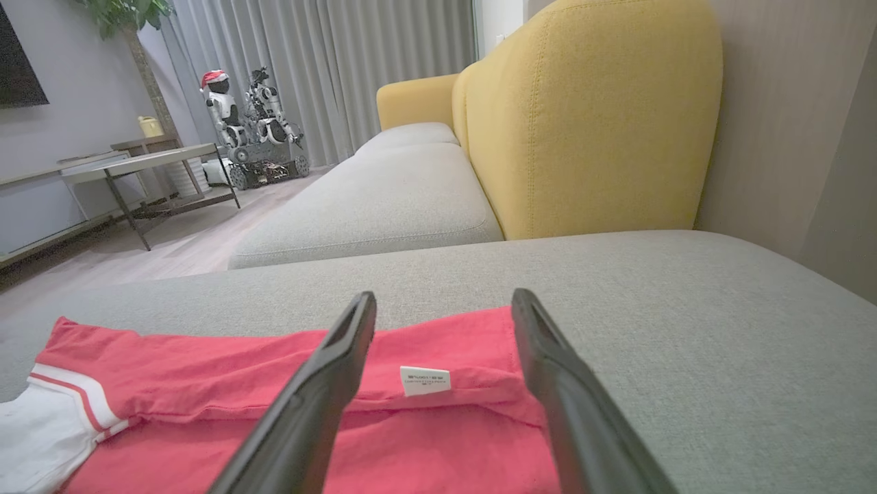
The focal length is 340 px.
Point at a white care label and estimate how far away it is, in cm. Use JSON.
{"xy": [425, 381], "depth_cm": 18.7}
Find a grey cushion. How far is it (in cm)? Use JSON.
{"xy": [726, 342], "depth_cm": 24.3}
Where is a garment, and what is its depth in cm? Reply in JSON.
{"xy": [458, 440], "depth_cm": 19.3}
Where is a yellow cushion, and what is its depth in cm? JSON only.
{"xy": [595, 90], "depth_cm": 46.0}
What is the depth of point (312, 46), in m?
3.178
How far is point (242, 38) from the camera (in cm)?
314.3
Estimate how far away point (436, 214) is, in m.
0.663
